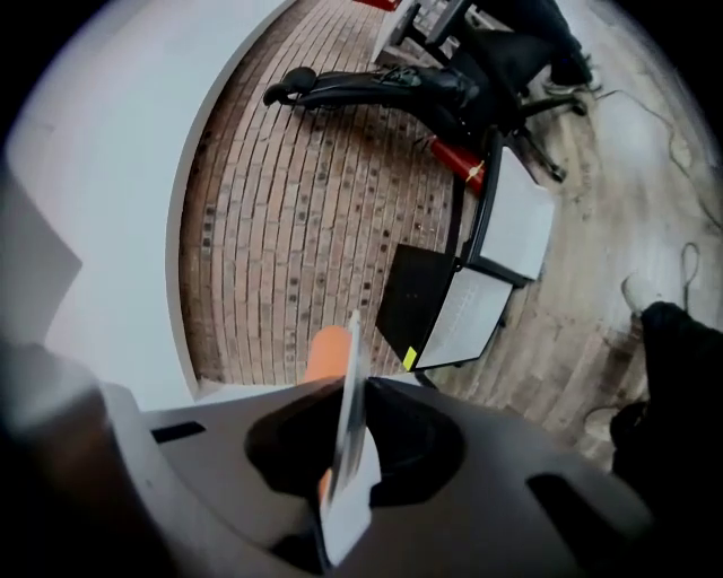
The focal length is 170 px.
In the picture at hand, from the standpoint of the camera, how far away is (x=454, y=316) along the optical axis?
53.7cm

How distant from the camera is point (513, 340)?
0.615 metres

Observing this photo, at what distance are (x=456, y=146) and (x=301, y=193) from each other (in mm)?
784

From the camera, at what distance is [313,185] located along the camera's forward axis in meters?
0.661

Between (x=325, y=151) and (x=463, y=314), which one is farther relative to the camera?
(x=325, y=151)

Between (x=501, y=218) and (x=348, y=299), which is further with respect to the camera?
(x=348, y=299)

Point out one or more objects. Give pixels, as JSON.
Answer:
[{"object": "orange food", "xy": [329, 352]}, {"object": "plate", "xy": [347, 453]}]

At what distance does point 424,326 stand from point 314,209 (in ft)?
2.118

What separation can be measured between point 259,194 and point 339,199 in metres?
0.349

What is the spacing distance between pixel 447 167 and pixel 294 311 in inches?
47.05

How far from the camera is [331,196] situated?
2.288ft

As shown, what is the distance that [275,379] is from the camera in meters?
0.799

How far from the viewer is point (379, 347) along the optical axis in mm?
955

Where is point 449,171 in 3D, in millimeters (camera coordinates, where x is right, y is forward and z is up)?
(530, 853, 734)

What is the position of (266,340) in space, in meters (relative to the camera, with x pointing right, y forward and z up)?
(-0.464, 0.744, -0.239)

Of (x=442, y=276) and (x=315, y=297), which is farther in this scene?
(x=315, y=297)

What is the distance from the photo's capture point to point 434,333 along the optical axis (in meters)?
0.528

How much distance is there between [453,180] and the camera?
2.879 feet
